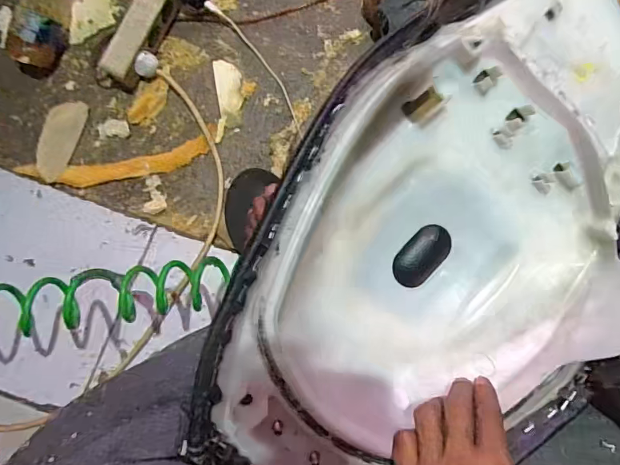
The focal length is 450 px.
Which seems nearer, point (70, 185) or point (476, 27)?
point (476, 27)

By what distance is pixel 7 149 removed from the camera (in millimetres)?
705

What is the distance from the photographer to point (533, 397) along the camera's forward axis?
14.66 inches

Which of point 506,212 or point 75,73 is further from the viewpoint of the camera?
point 75,73

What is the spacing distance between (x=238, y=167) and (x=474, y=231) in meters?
0.397

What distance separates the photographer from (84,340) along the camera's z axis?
66.5 centimetres

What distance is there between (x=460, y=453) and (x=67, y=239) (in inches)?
23.39

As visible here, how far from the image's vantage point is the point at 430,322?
0.419m

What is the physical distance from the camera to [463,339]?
1.373ft

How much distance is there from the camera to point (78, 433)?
255 millimetres

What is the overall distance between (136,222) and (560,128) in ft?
1.868

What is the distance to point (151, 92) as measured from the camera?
70.1cm

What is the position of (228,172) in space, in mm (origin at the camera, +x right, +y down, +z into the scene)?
(-122, -92, 698)

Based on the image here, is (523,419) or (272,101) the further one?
(272,101)

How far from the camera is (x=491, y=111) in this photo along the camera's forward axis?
40.7cm

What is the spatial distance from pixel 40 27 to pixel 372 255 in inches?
23.22

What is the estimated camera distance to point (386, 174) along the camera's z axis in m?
0.404

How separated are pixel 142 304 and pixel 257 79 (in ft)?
1.231

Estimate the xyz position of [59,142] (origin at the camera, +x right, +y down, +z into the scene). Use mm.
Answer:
(-368, -134, 699)

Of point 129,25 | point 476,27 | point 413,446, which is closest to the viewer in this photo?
point 413,446

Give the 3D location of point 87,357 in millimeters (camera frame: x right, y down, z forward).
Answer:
(-309, 175, 666)

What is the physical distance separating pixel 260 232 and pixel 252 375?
0.106 m

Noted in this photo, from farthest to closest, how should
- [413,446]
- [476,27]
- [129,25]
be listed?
[129,25] > [476,27] > [413,446]
